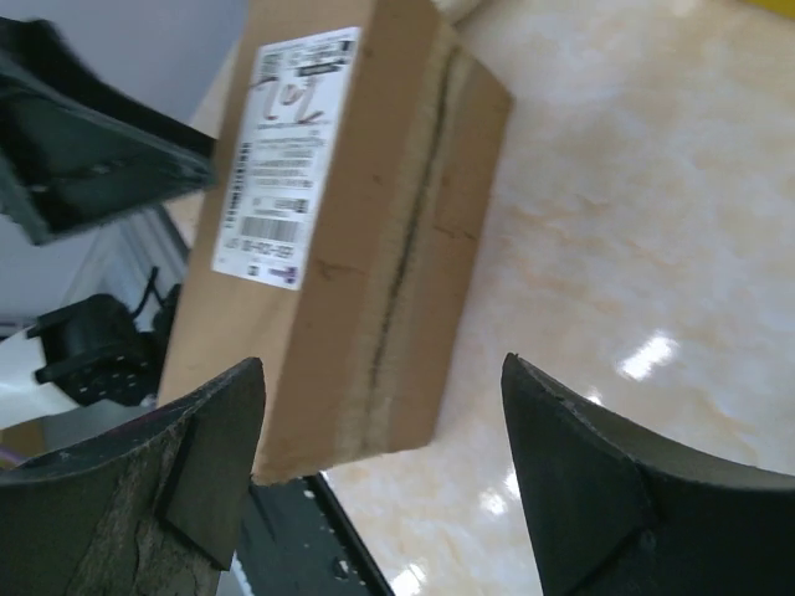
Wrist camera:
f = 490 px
(1) In the image, to move the box located at (340, 222) to the label located at (302, 75), is the direction down or up?
Solution: Up
(2) Along the gripper's pointing axis, does a displacement of 9 centimeters leave the fingertips short of the plane level with the label located at (302, 75)? Answer yes or no.
Solution: Yes
(3) which side of the image does the label located at (302, 75) need to move toward to line up with the gripper?
Solution: Right
(4) Toward which side of the picture must the box located at (340, 222) be pushed to come into line with the gripper?
Solution: Right
